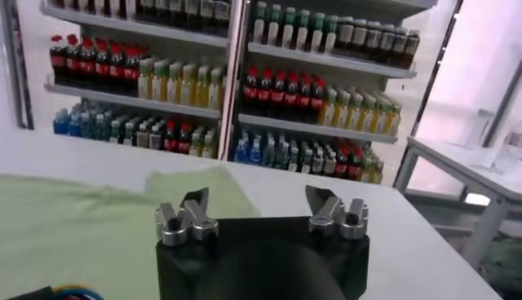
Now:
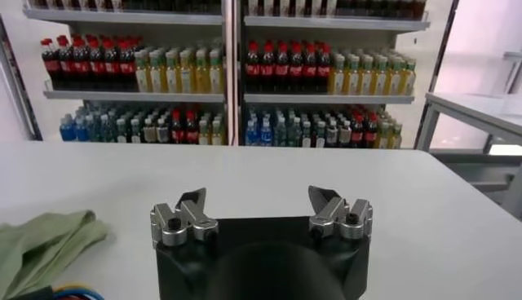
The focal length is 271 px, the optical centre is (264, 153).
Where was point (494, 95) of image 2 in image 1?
[468, 147]
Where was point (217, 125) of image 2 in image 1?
[209, 139]
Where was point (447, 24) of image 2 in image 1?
[431, 76]
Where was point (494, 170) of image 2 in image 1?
[467, 217]
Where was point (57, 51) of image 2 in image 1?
[65, 48]
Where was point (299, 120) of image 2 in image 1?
[288, 145]
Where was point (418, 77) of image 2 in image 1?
[402, 120]
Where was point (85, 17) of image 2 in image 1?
[97, 21]
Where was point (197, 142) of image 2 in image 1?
[187, 152]
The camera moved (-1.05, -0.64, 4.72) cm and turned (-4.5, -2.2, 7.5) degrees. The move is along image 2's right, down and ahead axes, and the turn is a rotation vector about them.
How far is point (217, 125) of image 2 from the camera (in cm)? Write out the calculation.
Match in image 1: (209, 139)
Lens distortion: small
With the camera's turn undone = (209, 139) rotated by (4.5, 2.2, -7.5) degrees = (217, 124)
Disparity in y = 124 - 125 = -1 px, too small to triangulate
Depth: about 142.5 cm
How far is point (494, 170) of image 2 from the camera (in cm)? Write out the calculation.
Match in image 1: (467, 217)
Lens distortion: small
With the camera's turn undone = (467, 217) rotated by (4.5, 2.2, -7.5) degrees = (487, 169)
Disparity in x = 487 - 494 = -7 px, too small to triangulate
Depth: about 217.0 cm
